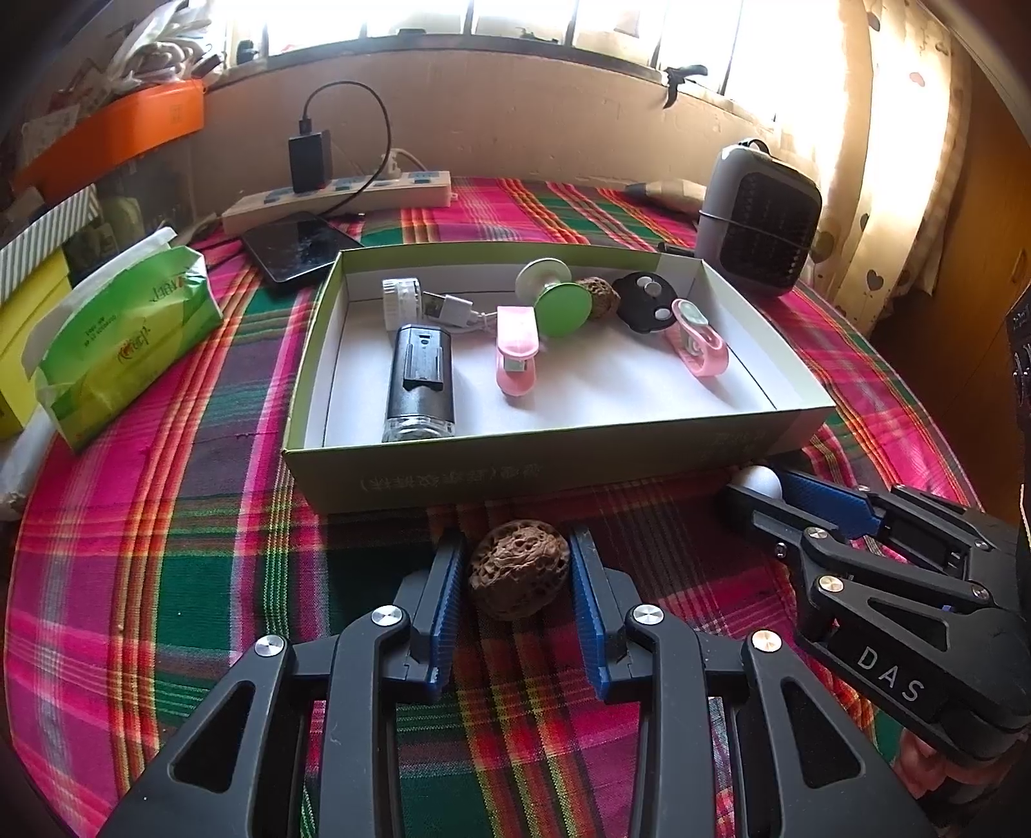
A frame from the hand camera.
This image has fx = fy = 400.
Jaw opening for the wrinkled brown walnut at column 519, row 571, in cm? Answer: 3
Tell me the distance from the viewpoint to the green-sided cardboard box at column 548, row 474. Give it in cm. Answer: 13
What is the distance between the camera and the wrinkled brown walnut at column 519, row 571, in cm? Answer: 10
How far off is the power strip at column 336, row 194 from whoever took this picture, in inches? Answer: 12
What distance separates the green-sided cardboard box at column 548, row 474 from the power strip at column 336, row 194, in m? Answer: 0.36
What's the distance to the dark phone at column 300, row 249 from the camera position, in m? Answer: 0.25
